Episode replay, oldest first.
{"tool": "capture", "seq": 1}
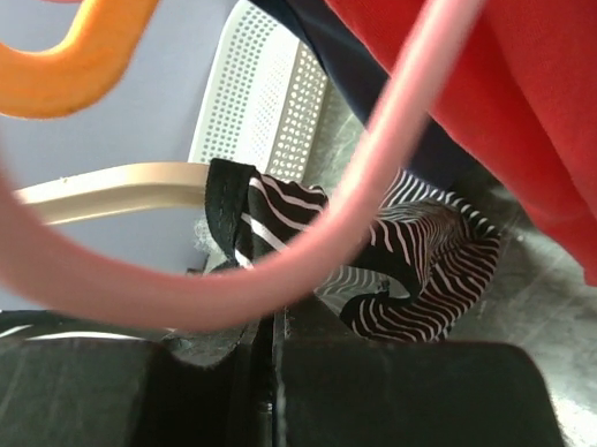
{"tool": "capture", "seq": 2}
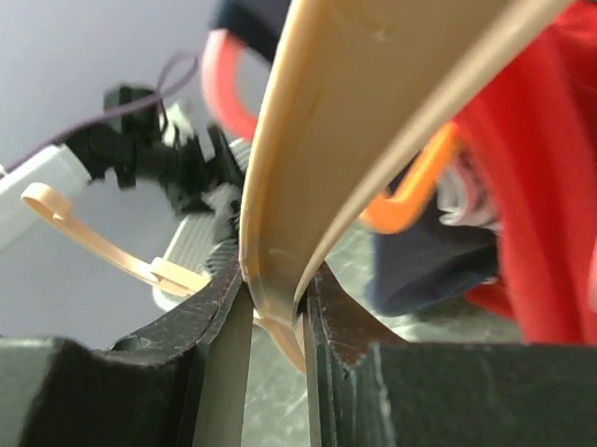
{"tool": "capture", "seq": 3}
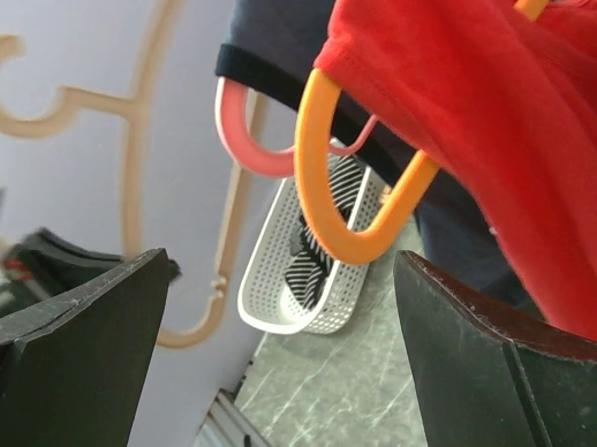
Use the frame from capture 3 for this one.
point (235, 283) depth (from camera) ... 87.1 centimeters
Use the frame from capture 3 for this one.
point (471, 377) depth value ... 8.5 centimeters
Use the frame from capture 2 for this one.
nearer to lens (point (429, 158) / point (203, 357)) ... point (203, 357)
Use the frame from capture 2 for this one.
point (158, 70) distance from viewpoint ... 77.1 centimeters
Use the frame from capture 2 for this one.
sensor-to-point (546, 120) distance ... 18.4 centimeters
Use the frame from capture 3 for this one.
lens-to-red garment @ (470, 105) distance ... 17.7 centimeters
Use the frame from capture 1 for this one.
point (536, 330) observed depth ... 37.6 centimeters
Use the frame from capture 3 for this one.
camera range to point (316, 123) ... 15.6 centimeters
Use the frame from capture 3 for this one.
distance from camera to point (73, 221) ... 70.8 centimeters
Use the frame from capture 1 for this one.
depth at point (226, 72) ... 77.1 centimeters
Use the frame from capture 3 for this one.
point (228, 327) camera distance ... 87.6 centimeters
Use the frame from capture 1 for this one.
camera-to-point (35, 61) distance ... 8.4 centimeters
